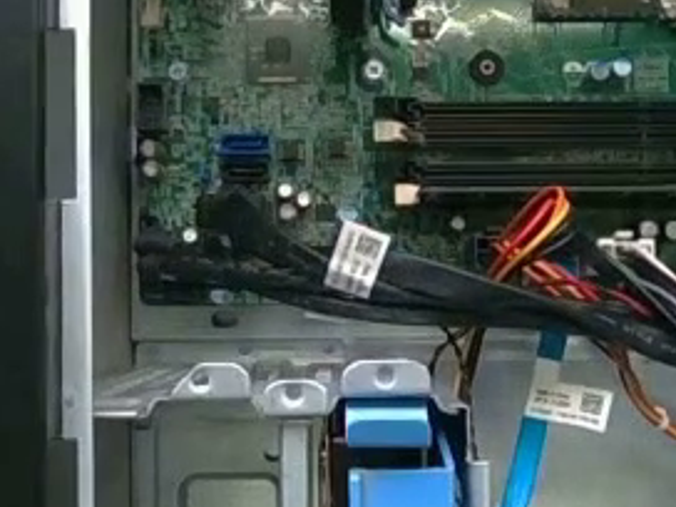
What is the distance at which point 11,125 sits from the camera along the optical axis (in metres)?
0.180

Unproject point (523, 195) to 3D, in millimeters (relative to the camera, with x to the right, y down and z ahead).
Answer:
(61, -19, 324)

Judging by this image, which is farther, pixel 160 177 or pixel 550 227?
pixel 160 177

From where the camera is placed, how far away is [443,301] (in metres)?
0.266

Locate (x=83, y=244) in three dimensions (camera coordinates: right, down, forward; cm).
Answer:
(-4.8, -0.2, 18.6)

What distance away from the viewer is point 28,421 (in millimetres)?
178

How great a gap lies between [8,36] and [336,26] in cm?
14.5

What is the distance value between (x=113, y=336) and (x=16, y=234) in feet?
0.393

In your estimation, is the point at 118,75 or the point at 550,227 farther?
the point at 118,75

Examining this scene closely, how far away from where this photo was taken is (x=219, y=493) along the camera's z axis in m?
0.347

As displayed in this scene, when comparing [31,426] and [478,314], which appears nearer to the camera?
[31,426]

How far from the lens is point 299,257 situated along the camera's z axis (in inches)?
10.72

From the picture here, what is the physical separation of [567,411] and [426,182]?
0.282ft

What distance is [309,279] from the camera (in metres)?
0.275

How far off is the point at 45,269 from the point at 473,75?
19.8 cm

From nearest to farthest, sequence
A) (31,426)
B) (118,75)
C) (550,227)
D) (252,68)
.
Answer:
(31,426) < (550,227) < (118,75) < (252,68)

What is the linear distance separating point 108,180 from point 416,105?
10.3 cm

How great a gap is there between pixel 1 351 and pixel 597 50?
0.239 meters

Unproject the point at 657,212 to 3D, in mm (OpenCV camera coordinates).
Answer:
(108, -14, 334)

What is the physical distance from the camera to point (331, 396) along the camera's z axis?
19.6 cm

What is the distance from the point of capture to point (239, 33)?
341 mm

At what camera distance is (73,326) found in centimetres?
18.5

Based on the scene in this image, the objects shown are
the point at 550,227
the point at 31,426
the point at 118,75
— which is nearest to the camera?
the point at 31,426
